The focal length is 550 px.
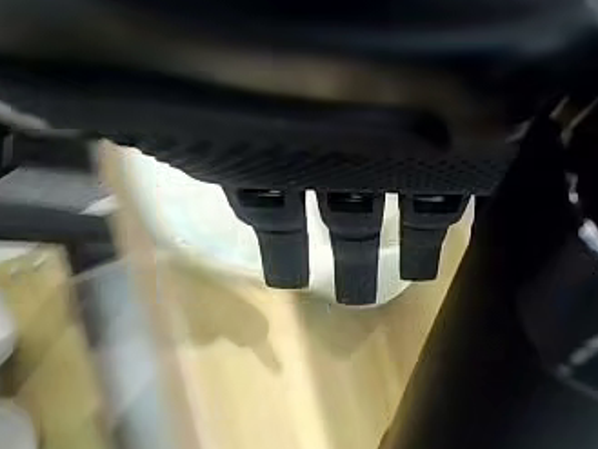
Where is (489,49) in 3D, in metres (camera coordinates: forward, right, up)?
(0.050, 0.017, 0.016)

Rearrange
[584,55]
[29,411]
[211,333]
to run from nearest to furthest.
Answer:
1. [584,55]
2. [211,333]
3. [29,411]

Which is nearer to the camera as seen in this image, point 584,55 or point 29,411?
point 584,55

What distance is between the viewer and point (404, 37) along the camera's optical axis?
0.167ft

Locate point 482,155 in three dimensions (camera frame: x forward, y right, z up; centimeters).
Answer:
(7.1, 2.4, 0.9)

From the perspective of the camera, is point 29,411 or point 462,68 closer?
point 462,68

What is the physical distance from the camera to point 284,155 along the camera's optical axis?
3.00 inches

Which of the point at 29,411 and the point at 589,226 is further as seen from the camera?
the point at 29,411

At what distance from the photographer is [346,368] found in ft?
1.04

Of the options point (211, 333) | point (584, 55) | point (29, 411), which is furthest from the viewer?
point (29, 411)

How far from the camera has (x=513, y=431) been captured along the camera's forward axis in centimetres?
6.2

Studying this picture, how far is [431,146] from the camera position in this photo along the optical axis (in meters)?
0.07

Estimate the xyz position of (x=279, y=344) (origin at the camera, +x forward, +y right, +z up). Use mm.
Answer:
(291, -10, -63)

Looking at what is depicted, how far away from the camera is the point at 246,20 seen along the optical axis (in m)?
0.05

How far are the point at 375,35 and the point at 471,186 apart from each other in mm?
40

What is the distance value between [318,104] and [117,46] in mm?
19

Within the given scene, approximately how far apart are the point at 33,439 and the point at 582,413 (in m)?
0.51

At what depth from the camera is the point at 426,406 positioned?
7.6cm

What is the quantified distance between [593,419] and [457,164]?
1.48 inches

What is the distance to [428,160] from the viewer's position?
0.07 meters

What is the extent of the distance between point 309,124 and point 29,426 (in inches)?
19.82

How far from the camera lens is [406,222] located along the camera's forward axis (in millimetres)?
132
